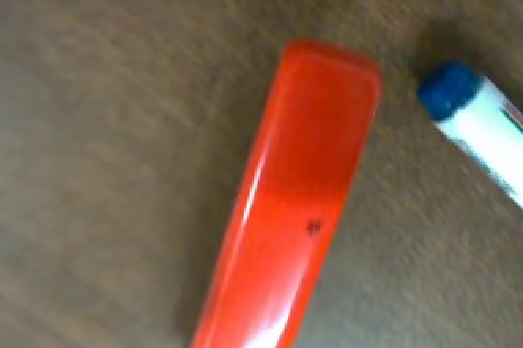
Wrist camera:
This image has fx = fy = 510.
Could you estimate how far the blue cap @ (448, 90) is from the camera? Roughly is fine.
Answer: 12 cm
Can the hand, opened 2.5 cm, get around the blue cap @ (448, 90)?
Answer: yep
